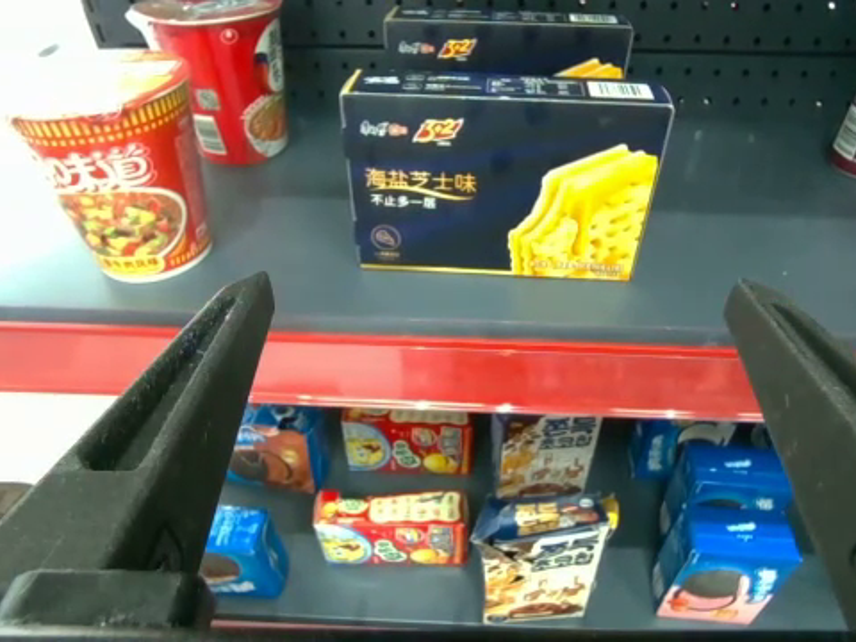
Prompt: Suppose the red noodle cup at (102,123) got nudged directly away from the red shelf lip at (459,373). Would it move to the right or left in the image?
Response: left

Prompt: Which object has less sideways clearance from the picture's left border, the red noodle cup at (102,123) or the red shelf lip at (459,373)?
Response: the red noodle cup

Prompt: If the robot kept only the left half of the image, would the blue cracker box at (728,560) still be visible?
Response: no

